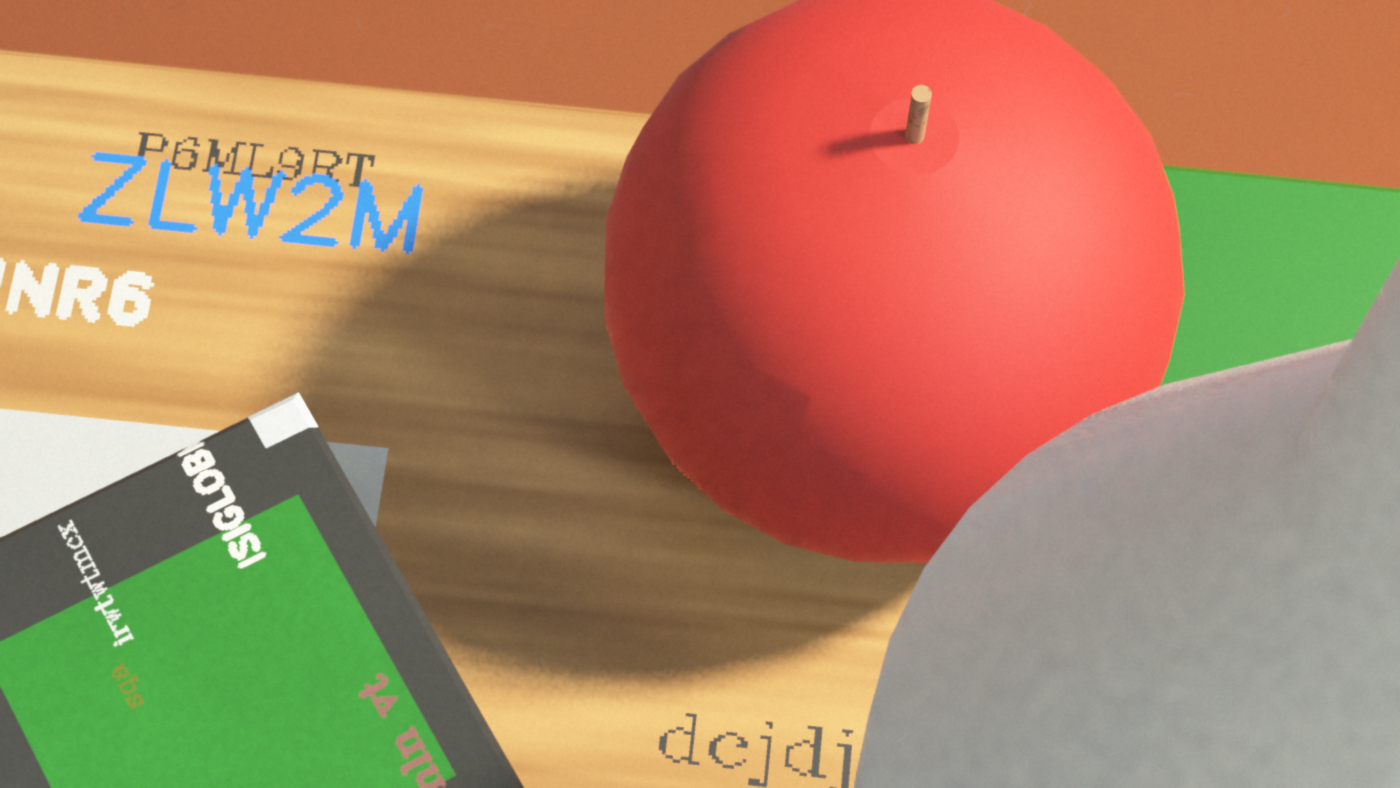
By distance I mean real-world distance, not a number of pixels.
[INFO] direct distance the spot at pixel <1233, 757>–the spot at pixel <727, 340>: 0.204 meters.
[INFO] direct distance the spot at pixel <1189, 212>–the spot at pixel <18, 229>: 0.180 meters.
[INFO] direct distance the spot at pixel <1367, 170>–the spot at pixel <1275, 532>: 1.065 meters.
